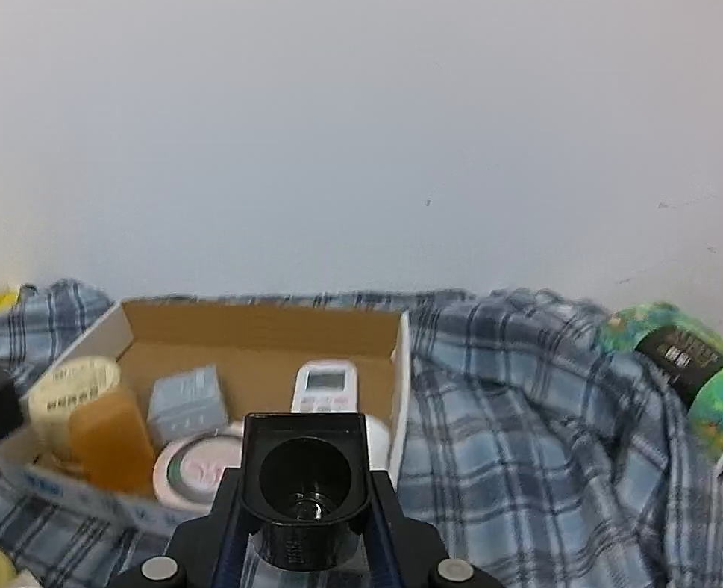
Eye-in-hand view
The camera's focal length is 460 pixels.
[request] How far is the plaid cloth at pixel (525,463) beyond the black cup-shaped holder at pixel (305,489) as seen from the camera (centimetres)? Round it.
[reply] 13
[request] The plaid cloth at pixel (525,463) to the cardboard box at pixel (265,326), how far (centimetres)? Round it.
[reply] 21
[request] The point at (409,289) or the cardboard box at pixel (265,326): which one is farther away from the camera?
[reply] point at (409,289)
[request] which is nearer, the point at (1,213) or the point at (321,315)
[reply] point at (321,315)
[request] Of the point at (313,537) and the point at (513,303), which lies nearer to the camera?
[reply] point at (313,537)
